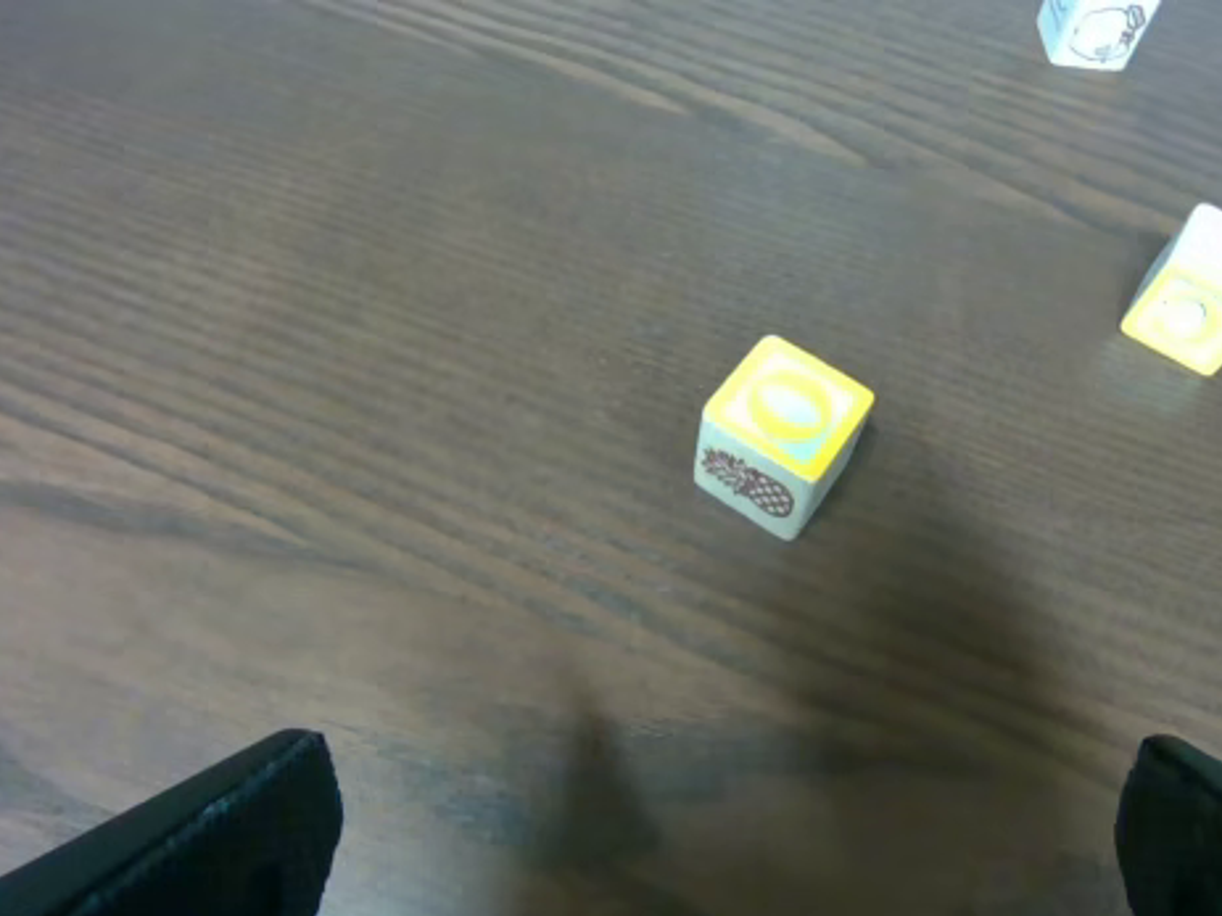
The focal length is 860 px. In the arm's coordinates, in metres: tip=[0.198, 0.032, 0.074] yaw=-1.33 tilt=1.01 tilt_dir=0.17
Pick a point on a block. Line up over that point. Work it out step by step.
Block: pixel (787, 407)
Going straight down, the gripper lands at: (668, 874)
Error right in the picture ~ 0.021 m
Error up in the picture ~ 0.092 m
Picture right, in the arm's axes = (cos(yaw), sin(yaw)) = (cos(-1.33), sin(-1.33)) = (0.238, -0.971)
Picture up, in the arm's axes = (-sin(yaw), cos(yaw)) = (0.971, 0.238)
Move = error right * picture right + error up * picture up = 0.021 * (0.238, -0.971) + 0.092 * (0.971, 0.238) = (0.094, 0.002) m
Goal = tip + move = (0.198, 0.032) + (0.094, 0.002) = (0.292, 0.034) m
Distance to move = sqrt(0.094**2 + 0.002**2) = 0.094 m
Lined up before moving (within 0.02 m)? 0.094 >= 0.02, so no
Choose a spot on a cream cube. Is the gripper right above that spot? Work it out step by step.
Cream cube: pixel (1075, 43)
Going straight down, the gripper lands at: (668, 874)
Error right in the picture ~ 0.139 m
Error up in the picture ~ 0.283 m
Picture right, in the arm's axes = (cos(yaw), sin(yaw)) = (cos(-1.33), sin(-1.33)) = (0.238, -0.971)
Picture up, in the arm's axes = (-sin(yaw), cos(yaw)) = (0.971, 0.238)
Move = error right * picture right + error up * picture up = 0.139 * (0.238, -0.971) + 0.283 * (0.971, 0.238) = (0.308, -0.068) m
Goal = tip + move = (0.198, 0.032) + (0.308, -0.068) = (0.506, -0.036) m
Distance to move = sqrt(0.308**2 + (-0.068)**2) = 0.315 m
Lined up (within 0.02 m)? 0.315 >= 0.02, so no
